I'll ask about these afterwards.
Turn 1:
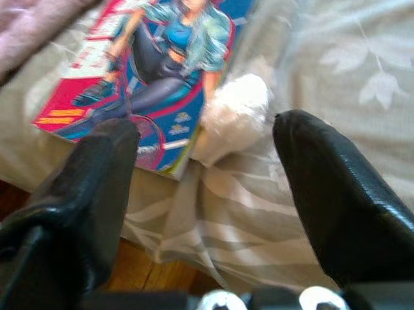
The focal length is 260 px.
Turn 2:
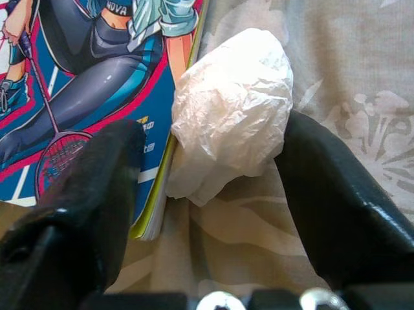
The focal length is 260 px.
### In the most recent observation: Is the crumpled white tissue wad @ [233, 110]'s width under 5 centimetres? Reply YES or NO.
YES

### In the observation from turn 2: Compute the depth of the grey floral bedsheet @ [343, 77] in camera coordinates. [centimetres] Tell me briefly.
From where the picture was taken, the grey floral bedsheet @ [343, 77] is about 11.3 centimetres away.

